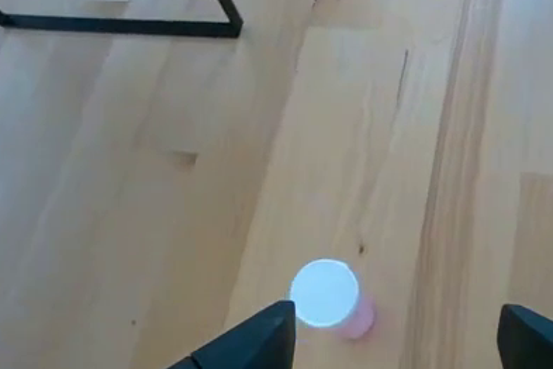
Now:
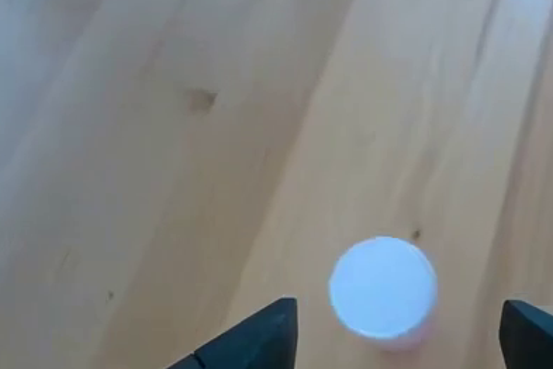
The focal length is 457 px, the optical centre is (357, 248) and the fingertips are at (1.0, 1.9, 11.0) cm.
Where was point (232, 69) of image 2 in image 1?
[206, 132]
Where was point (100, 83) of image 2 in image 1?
[102, 152]
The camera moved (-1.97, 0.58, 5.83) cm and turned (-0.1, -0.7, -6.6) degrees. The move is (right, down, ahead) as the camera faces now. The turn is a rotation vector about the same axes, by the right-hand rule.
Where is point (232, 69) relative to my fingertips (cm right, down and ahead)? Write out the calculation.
Same point in image 1: (206, 132)
Lens distortion: small
Without the rotation = (206, 132) rotated by (0.1, 0.7, 6.6) degrees = (226, 115)
Shift in y = 115 − 69 = 46 px
Pixels from centre = 115 − 248 = -133 px
Depth = (focal length × move down − pixels from centre × move ahead) ÷ shift = (457 × 0.58 − (-133) × 5.83) ÷ 46 = (265.06 − (-775.39)) ÷ 46 = 1040.45 ÷ 46 = 22.6 cm
Right of the camera = (x − centre x) × depth ÷ focal length = (232 − 357) × 22.6 ÷ 457 = -6.2 cm
Down from the camera = (y − centre y) × depth ÷ focal length = (69 − 248) × 22.6 ÷ 457 = -8.9 cm
From the fingertips = (right, down, depth) − fingertips = (-6.2, -8.9, 22.6) − (1.0, 1.9, 11.0) = (-7.2, -10.8, 11.6) cm
Would the fingertips close on that exact spot? no
